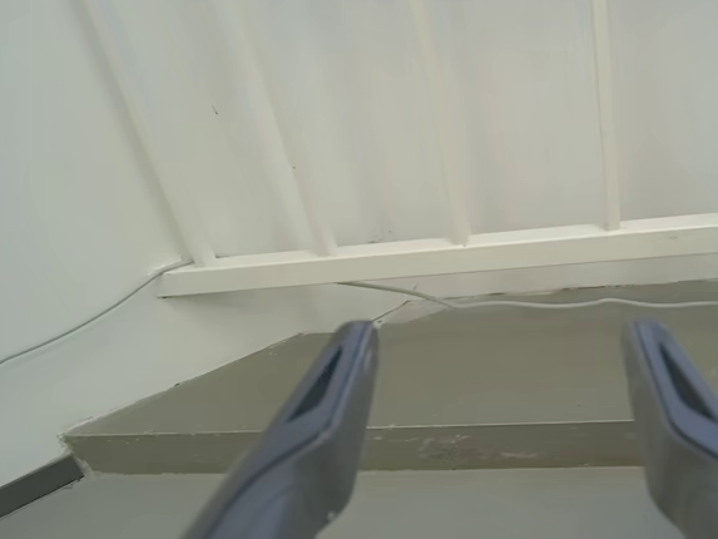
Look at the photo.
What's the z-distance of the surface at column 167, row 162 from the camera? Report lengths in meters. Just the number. 0.897
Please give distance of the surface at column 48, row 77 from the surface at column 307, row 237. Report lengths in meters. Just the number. 0.375
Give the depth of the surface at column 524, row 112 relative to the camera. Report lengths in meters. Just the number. 0.933
